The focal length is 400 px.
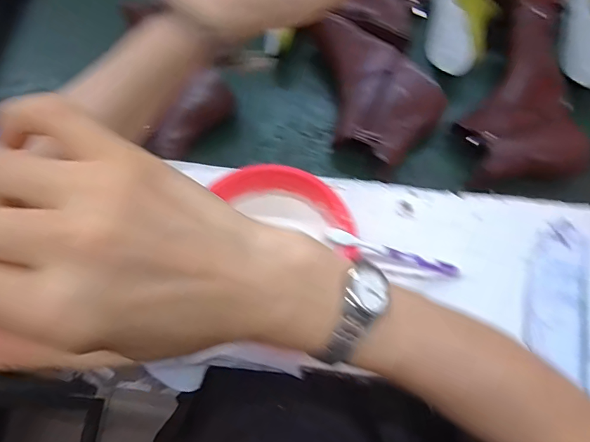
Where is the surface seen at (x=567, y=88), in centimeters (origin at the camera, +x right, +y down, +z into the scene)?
(41.9, -20.5, 61.5)

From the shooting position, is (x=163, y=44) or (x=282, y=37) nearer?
(x=163, y=44)

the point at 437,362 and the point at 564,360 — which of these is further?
the point at 564,360

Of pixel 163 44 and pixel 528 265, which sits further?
pixel 528 265

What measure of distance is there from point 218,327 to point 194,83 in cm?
47.8

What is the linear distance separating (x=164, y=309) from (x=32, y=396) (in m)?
1.224

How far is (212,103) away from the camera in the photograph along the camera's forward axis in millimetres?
591

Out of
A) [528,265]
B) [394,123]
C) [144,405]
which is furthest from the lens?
[144,405]

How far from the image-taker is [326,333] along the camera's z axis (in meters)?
0.179

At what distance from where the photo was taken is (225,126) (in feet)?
2.034

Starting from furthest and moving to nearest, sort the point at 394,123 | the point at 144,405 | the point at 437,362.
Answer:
the point at 144,405 > the point at 394,123 > the point at 437,362

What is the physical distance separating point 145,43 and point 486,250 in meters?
0.448

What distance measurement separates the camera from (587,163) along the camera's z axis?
53.6 centimetres

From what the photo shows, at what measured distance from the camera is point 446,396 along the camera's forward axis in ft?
0.692

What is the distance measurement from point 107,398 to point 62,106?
4.048ft

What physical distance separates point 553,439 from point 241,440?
13.34 inches

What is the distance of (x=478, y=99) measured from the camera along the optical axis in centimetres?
60.5

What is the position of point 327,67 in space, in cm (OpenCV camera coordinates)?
(5.2, -24.5, 63.8)

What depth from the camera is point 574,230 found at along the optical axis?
1.601 feet

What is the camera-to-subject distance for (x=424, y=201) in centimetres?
51.9

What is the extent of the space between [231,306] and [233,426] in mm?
373

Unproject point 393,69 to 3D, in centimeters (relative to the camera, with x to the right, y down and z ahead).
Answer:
(14.2, -21.8, 57.4)

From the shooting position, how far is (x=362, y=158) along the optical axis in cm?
58.4
